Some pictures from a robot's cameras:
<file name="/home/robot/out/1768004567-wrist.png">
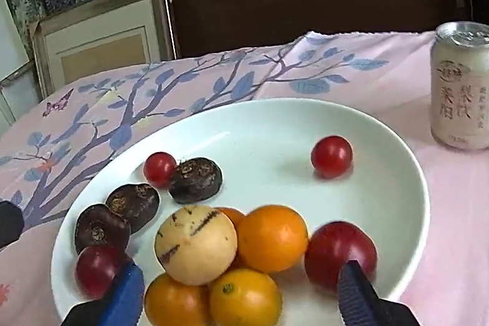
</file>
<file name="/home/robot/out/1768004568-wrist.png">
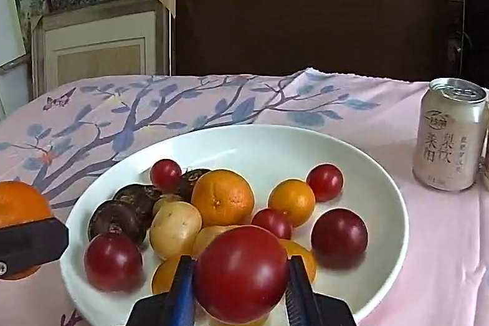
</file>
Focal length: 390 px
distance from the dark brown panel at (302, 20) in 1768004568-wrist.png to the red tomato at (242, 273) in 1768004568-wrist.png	41 inches.
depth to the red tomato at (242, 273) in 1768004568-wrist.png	4 inches.
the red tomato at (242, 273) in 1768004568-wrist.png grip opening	1 inch.
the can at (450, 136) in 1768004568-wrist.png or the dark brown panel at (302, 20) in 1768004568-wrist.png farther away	The dark brown panel.
